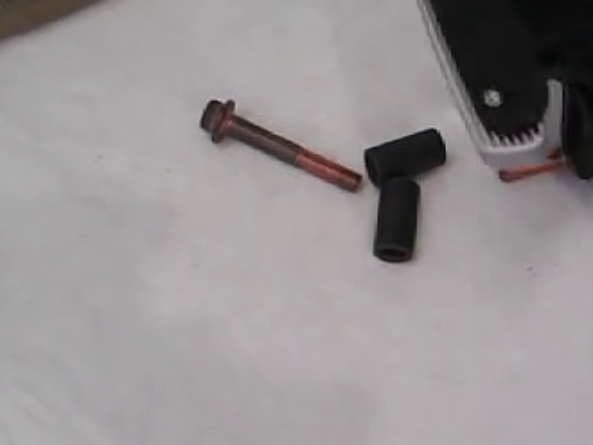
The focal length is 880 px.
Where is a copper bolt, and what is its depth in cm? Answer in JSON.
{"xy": [221, 122], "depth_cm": 38.2}
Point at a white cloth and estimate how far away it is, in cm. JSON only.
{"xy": [114, 345], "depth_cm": 35.3}
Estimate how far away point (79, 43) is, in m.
0.397
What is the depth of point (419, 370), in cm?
36.6
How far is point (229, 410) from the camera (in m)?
0.350
